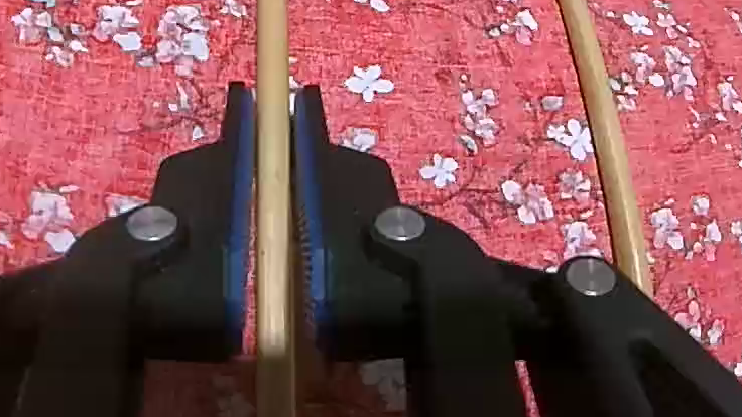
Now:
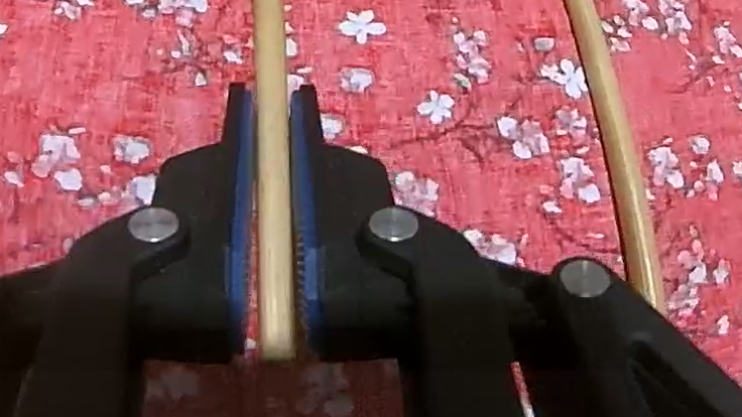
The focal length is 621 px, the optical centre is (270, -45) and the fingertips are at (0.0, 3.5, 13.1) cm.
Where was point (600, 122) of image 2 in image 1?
[604, 183]
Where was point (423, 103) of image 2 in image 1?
[427, 167]
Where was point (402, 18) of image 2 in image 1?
[411, 74]
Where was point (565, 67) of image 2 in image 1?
[571, 128]
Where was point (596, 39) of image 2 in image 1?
[603, 96]
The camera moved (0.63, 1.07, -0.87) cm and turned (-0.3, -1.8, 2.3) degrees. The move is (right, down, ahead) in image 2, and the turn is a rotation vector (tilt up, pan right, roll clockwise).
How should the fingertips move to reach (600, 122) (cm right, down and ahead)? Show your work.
Same point in image 1: (604, 183)
Lens distortion: too large to triangulate
Estimated depth ≈ 13.6 cm
Right of the camera ≈ 8.3 cm
Down from the camera ≈ 4.2 cm
Offset = (right, down, depth) - fingertips = (8.3, 4.2, 13.6) - (0.0, 3.5, 13.1) = (8.3, 0.7, 0.5) cm
Between the fingers? no
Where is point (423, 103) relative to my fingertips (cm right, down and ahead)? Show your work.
Same point in image 1: (427, 167)
Lens distortion: too large to triangulate
Estimated depth ≈ 13.7 cm
Right of the camera ≈ 3.5 cm
Down from the camera ≈ 3.4 cm
Offset = (right, down, depth) - fingertips = (3.5, 3.4, 13.7) - (0.0, 3.5, 13.1) = (3.5, -0.1, 0.6) cm
Between the fingers? maybe
